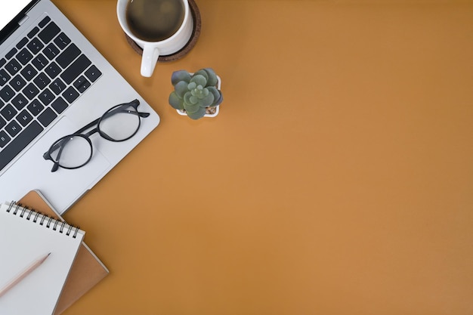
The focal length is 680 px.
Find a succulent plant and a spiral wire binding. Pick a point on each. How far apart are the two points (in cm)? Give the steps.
Succulent plant: pixel (195, 91), depth ≈ 78.8 cm
Spiral wire binding: pixel (42, 220), depth ≈ 85.2 cm
Offset in the image plane ≈ 24.8 cm
Depth offset = 85.2 - 78.8 = 6.4 cm
Total distance = √(offset in the image plane² + depth offset²) = √(24.8² + 6.4²) = 25.6 cm
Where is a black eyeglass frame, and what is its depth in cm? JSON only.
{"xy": [91, 132], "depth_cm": 86.5}
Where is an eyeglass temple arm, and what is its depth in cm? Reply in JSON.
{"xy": [59, 153], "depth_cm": 86.2}
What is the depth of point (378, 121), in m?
0.89
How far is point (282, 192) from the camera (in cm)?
88.4
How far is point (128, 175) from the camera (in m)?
0.88
